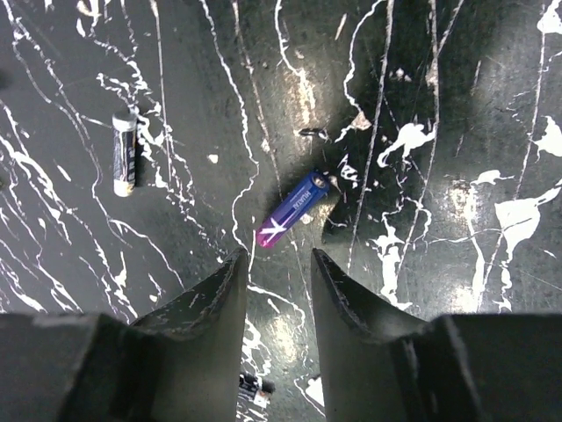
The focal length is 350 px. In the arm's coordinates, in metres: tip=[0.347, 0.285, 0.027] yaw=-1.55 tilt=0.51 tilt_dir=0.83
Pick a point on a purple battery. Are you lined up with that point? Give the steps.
Purple battery: pixel (313, 186)
Spot straight below the gripper: (293, 239)
Gap right in the image ≈ 0.012 m
Gap up in the image ≈ 0.034 m
Image right, in the arm's axes = (cos(yaw), sin(yaw)) = (cos(-1.55), sin(-1.55)) = (0.021, -1.000)
Image up, in the arm's axes = (-sin(yaw), cos(yaw)) = (1.000, 0.021)
Move = gap right × image right + gap up × image up = 0.012 × (0.021, -1.000) + 0.034 × (1.000, 0.021) = (0.034, -0.011) m
Target = tip + move = (0.347, 0.285) + (0.034, -0.011) = (0.381, 0.274) m
Distance to move = √(0.034² + (-0.011)²) = 0.036 m
Lined up (within 0.02 m)? 0.036 ≥ 0.02, so no
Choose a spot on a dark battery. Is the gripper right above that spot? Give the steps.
Dark battery: pixel (124, 120)
Spot straight below the gripper: (293, 239)
Gap right in the image ≈ -0.074 m
Gap up in the image ≈ 0.053 m
Image right, in the arm's axes = (cos(yaw), sin(yaw)) = (cos(-1.55), sin(-1.55)) = (0.021, -1.000)
Image up, in the arm's axes = (-sin(yaw), cos(yaw)) = (1.000, 0.021)
Move = gap right × image right + gap up × image up = -0.074 × (0.021, -1.000) + 0.053 × (1.000, 0.021) = (0.051, 0.075) m
Target = tip + move = (0.347, 0.285) + (0.051, 0.075) = (0.398, 0.360) m
Distance to move = √(0.051² + 0.075²) = 0.091 m
Lined up (within 0.02 m)? 0.091 ≥ 0.02, so no
